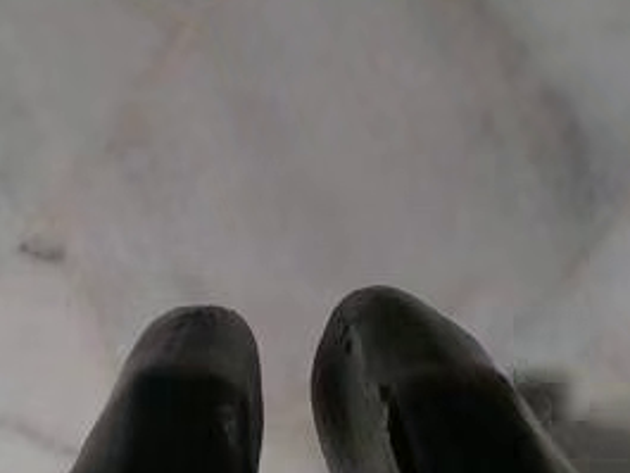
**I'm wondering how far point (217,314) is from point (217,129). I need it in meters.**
Between point (217,129) and point (217,314), the distance is 0.583m.

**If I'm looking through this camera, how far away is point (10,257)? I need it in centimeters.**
The range from the camera to point (10,257) is 67.1cm.

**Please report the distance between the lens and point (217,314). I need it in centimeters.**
From the lens, point (217,314) is about 10.0cm away.

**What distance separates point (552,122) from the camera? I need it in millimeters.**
The distance from the camera to point (552,122) is 672mm.

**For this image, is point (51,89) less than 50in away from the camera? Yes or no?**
Yes.

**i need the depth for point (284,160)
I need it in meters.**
Looking through the camera, point (284,160) is about 0.672m away.

